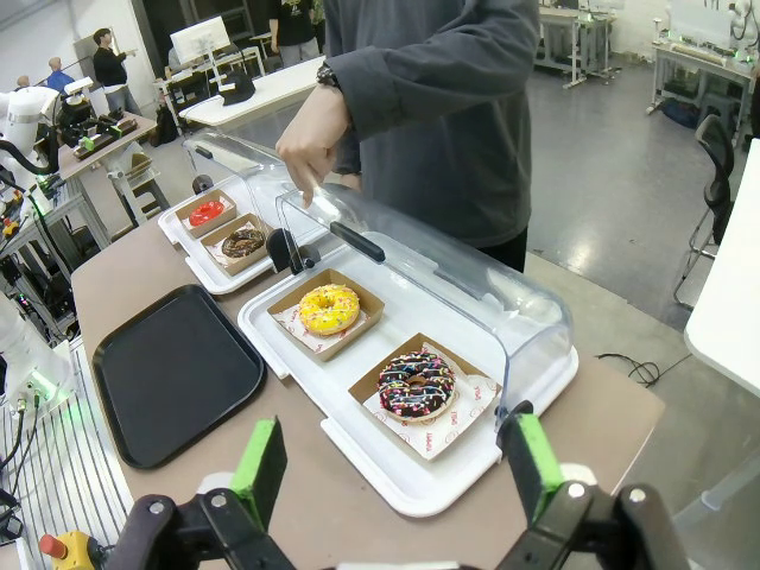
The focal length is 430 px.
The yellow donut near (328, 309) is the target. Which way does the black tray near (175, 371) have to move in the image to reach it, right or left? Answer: Right.
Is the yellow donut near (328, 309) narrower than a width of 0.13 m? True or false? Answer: True.
